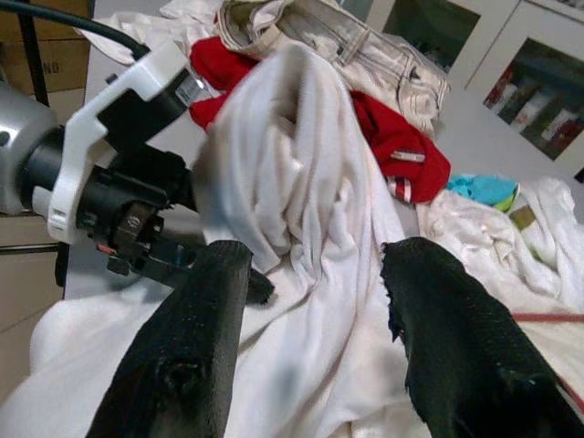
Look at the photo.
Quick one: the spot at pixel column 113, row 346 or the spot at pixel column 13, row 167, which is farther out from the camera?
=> the spot at pixel column 113, row 346
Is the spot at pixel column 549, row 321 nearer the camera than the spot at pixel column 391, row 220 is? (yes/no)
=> no
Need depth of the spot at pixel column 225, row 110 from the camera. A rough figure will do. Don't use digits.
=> eight inches
